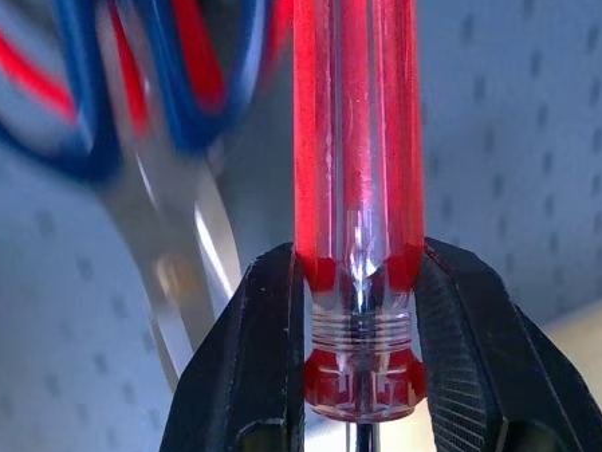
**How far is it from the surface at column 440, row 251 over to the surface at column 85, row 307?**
approximately 0.145 metres

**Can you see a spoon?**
nope

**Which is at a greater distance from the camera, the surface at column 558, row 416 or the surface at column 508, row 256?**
the surface at column 508, row 256

